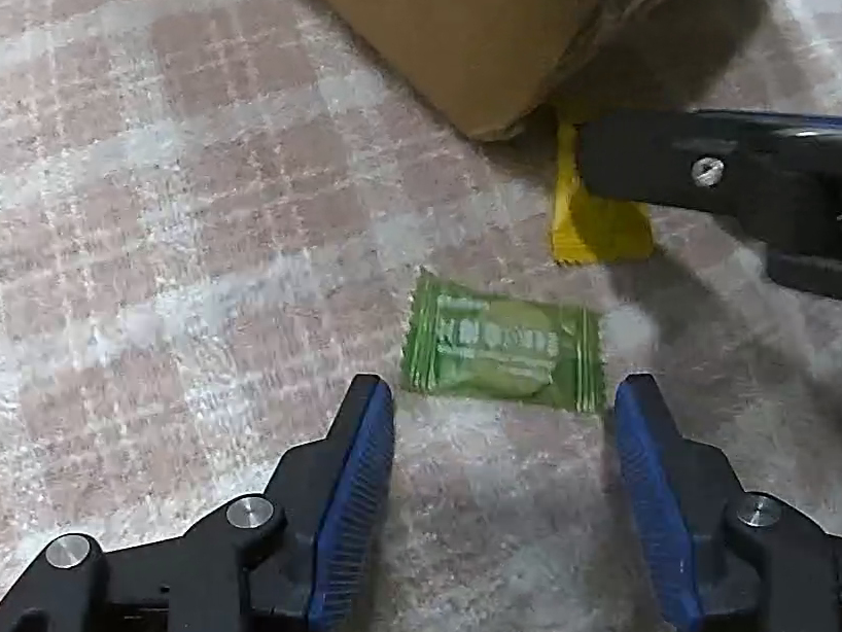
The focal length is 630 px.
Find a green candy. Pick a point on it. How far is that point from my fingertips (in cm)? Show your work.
Where the fingertips would meet: at (503, 392), depth: about 13.1 cm
Green candy: at (503, 355), depth: about 13.7 cm
Forward = object depth - fingertip depth = 13.7 - 13.1 = 0.6 cm
Right of the fingertips: about 0.0 cm
Down from the fingertips: about -0.7 cm
Total distance = sqrt(forward^2 + right^2 + down^2) = sqrt(0.6^2 + 0.0^2 + (-0.7)^2) = 0.9 cm
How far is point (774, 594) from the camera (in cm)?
6.0
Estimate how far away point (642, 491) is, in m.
0.10
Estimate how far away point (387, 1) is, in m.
0.13
